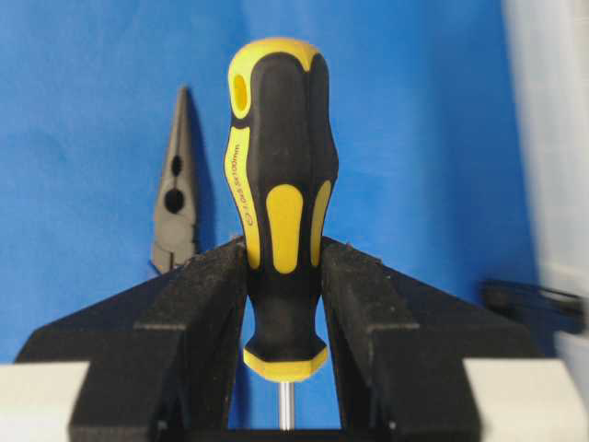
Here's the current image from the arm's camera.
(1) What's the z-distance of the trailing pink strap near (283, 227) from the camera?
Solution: This image doesn't seem to have a trailing pink strap in it.
(2) Let me know the depth of the screwdriver near (281, 184).
Solution: That's 12.5 cm.
